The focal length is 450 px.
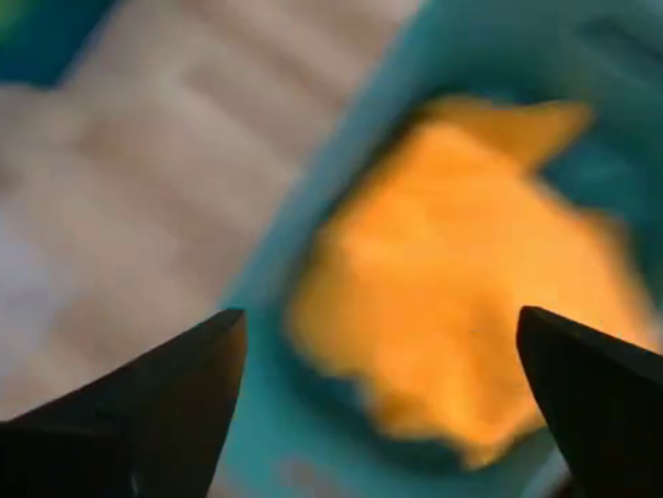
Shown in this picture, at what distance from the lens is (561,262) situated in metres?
0.214

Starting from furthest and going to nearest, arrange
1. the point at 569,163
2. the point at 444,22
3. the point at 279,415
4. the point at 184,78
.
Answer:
1. the point at 184,78
2. the point at 569,163
3. the point at 279,415
4. the point at 444,22

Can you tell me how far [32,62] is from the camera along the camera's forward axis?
0.307 metres

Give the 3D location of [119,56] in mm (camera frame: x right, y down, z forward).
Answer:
(-158, -144, 339)

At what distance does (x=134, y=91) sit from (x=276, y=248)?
212 mm

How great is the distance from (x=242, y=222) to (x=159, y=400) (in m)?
0.267

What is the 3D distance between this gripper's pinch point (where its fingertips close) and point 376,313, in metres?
0.114

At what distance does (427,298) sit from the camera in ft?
0.716

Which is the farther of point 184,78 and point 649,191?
point 184,78

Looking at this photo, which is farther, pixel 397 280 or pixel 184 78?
pixel 184 78

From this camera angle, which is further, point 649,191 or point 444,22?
point 649,191

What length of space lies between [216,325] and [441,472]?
0.757 ft

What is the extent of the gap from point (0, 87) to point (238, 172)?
0.203 m

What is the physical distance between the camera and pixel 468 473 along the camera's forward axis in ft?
0.853

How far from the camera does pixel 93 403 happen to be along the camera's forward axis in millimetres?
64

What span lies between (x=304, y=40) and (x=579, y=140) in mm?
195

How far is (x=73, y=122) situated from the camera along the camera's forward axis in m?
0.345

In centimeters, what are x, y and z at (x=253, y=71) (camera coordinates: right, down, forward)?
(-5.6, -12.7, 32.5)

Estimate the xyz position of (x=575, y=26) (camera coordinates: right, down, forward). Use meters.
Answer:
(0.115, -0.105, 0.209)

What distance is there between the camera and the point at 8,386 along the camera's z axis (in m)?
0.357

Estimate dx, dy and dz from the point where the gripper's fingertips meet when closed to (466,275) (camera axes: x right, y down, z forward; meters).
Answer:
(0.051, -0.006, 0.107)

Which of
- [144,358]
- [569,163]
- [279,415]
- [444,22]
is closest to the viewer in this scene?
[144,358]

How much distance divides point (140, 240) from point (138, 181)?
0.142 ft

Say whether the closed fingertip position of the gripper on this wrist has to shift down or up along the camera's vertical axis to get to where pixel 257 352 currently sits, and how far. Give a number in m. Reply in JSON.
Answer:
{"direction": "down", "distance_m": 0.037}

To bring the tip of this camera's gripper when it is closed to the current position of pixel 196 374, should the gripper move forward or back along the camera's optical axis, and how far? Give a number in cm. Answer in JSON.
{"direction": "back", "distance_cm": 3.0}

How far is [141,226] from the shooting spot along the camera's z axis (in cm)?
34.0

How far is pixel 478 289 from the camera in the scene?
0.215 metres
